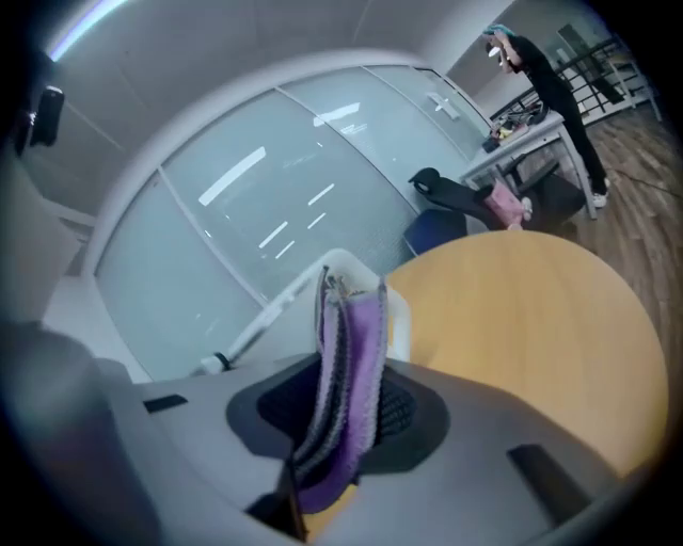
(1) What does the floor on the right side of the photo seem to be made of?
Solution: The floor seems to be made of wood or wood-look planks.
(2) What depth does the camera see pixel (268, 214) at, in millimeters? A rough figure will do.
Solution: Pixel (268, 214) lies at roughly 807 mm from the camera.
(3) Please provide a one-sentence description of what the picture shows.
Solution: A wide-angle view from a gripper shows a purple and grey fabric-like item held near a rounded table, with glass panels and a person in dark clothing standing at another table in the background.
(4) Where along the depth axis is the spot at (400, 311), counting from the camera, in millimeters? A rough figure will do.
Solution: The spot at (400, 311) has a depth from the camera of 208 mm.
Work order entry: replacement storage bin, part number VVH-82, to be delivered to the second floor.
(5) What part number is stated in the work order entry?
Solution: VVH-82
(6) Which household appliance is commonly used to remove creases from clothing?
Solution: A clothes iron
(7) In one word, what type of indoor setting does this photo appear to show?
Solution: Office
